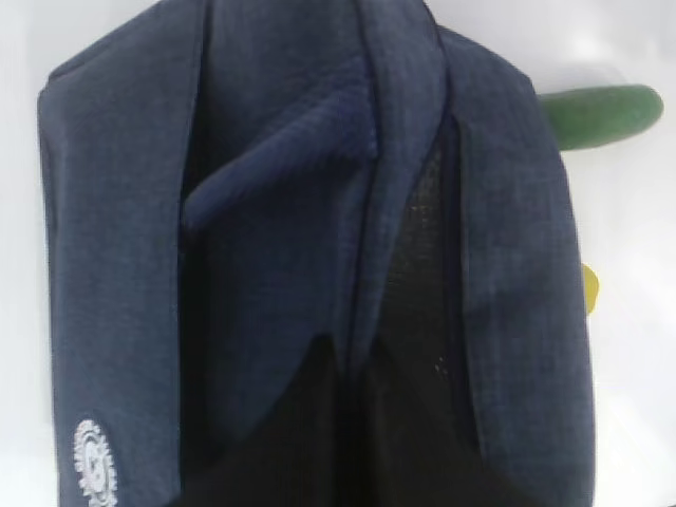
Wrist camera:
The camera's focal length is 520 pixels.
Comparing pixel x=657, y=165 and pixel x=380, y=367, the smaller distance from the camera belongs to pixel x=380, y=367.
The vector from pixel x=284, y=426 to pixel x=657, y=165 has a length of 0.337 m.
Between pixel x=34, y=406 and pixel x=592, y=299, the lens is nearest to pixel x=34, y=406.
The distance between the lens and pixel x=601, y=59 is 0.324 m.
